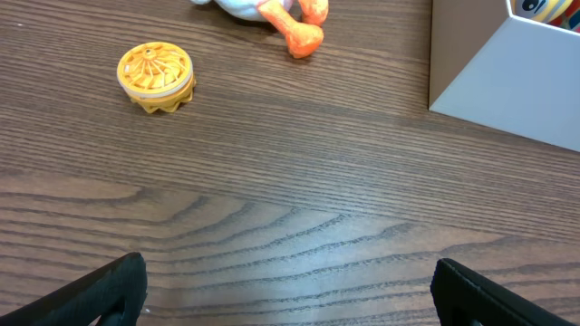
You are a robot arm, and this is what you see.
> What's the camera depth reading for the round yellow toy located at [156, 77]? I need it in metres. Return JSON.
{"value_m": 0.202}
> Edge to edge, how wide is the round yellow toy located at [156, 77]? I need it in metres. Return JSON.
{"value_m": 0.051}
